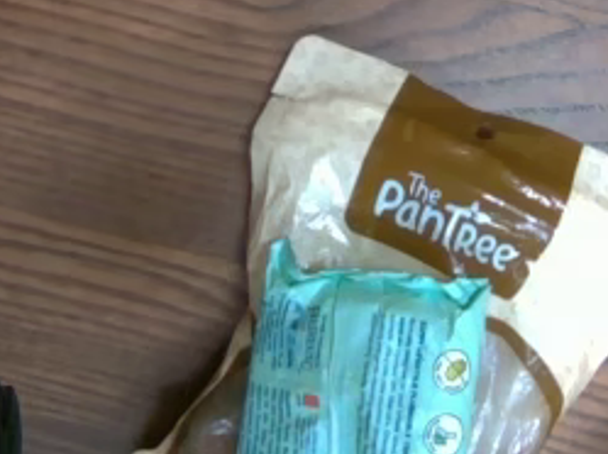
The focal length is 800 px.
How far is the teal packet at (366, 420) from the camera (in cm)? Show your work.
Physical size ~ 7.1 cm
Opposite edges: (245, 404), (470, 434)
Apparent size = sqrt((470 - 245)**2 + (434 - 404)**2) = 227 px
Depth = focal length * physical size / apparent size = 800 * 7.1 / 227 = 25.0 cm
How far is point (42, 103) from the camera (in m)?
0.299
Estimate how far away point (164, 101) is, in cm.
30.3
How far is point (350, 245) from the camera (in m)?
0.271
